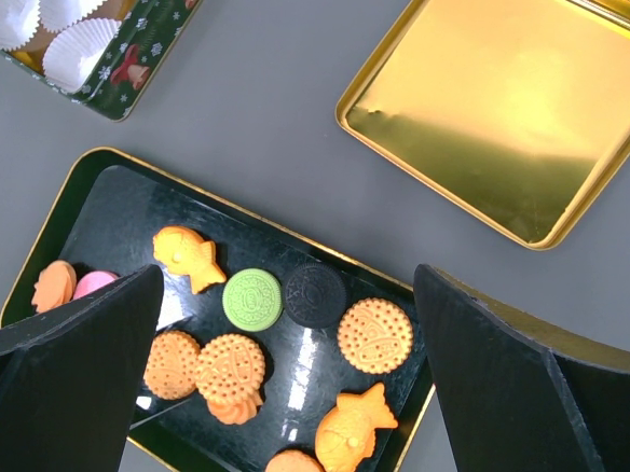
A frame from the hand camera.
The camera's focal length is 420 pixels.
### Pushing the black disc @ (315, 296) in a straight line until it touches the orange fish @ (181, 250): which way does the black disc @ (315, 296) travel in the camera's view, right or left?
left

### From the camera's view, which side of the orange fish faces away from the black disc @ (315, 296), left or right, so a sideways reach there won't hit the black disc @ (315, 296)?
left

